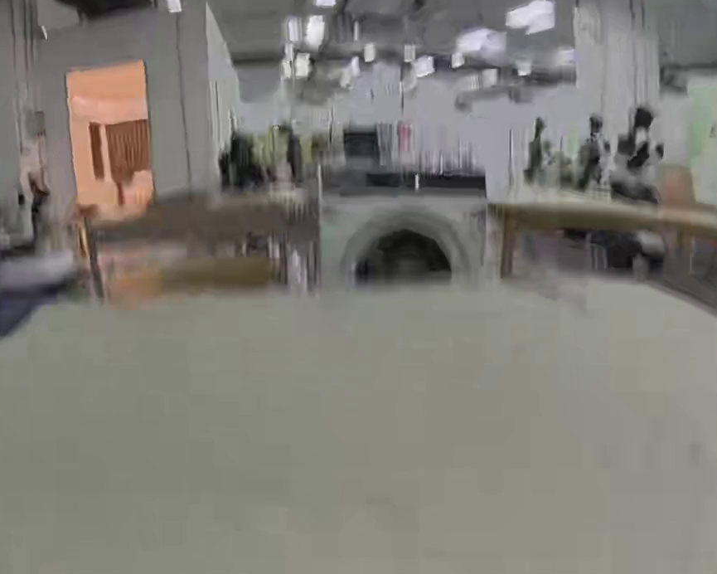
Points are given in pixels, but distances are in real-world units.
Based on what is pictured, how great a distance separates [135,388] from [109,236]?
1127 mm

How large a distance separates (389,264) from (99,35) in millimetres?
6028

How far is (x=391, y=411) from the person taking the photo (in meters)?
0.58

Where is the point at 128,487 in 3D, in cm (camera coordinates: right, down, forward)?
(-23.1, 19.8, 40.5)

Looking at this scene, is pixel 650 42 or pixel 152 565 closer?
pixel 152 565

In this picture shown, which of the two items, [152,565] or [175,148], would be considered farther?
[175,148]

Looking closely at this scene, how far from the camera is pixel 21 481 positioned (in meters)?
0.39

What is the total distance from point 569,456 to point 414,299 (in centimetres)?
61.3

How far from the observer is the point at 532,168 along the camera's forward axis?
6696 millimetres

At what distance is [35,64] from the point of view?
194.83 inches

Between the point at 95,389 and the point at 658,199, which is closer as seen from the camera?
the point at 95,389

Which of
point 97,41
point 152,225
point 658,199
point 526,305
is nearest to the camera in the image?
point 526,305

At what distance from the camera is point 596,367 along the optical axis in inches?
28.29

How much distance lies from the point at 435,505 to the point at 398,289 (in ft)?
2.52

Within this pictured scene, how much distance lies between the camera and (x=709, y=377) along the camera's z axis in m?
0.69

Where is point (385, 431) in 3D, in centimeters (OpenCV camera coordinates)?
(3.4, 16.8, 53.5)

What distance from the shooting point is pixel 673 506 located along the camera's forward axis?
1.287 feet

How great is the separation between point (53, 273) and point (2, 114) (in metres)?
3.12

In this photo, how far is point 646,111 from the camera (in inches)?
155.76

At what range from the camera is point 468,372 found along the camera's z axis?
2.289 ft

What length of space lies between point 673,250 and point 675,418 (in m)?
4.39

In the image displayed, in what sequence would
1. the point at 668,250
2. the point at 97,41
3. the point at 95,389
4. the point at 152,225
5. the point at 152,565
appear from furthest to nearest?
the point at 97,41, the point at 668,250, the point at 152,225, the point at 95,389, the point at 152,565

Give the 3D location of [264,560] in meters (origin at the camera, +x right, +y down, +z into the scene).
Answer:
(-0.073, 0.221, 0.333)
